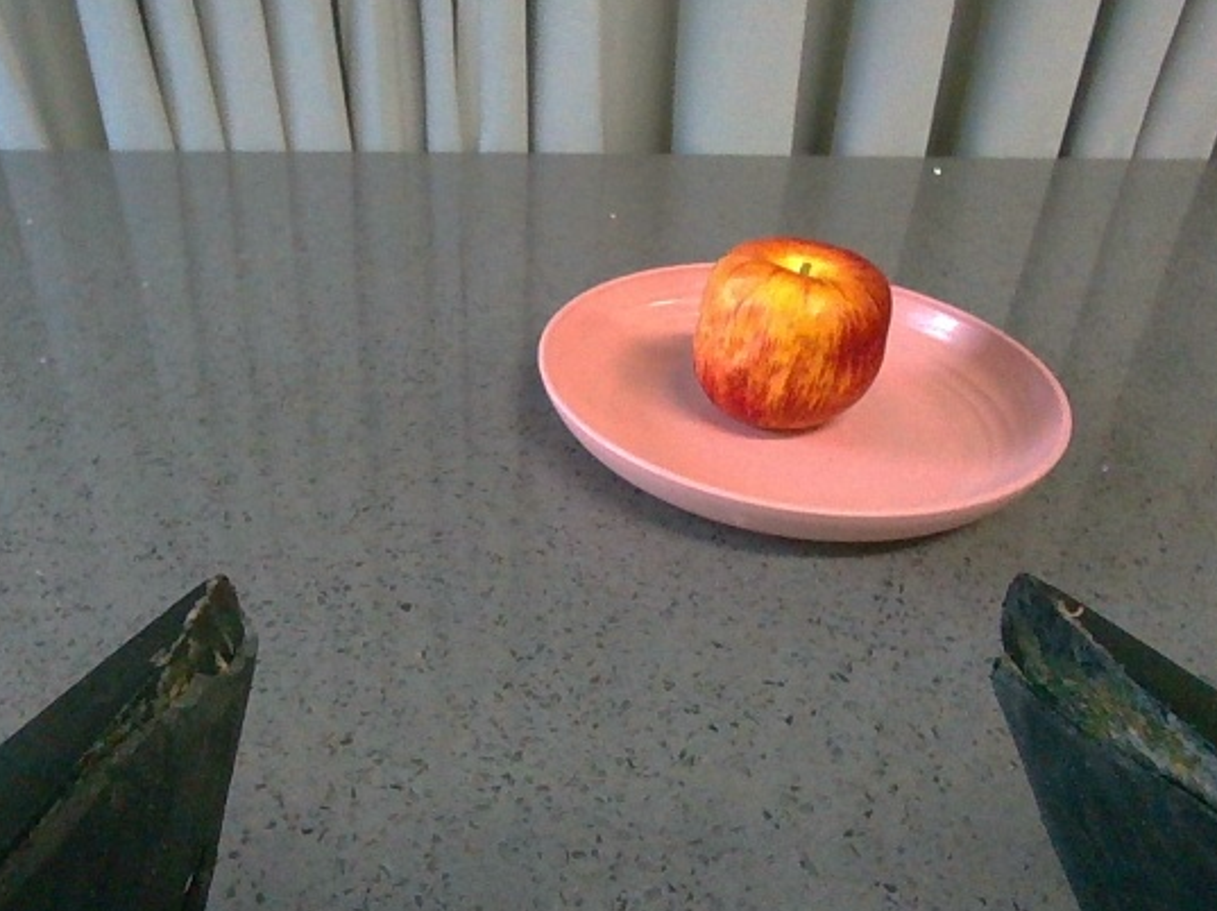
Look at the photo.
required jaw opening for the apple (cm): 7
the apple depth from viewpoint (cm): 31
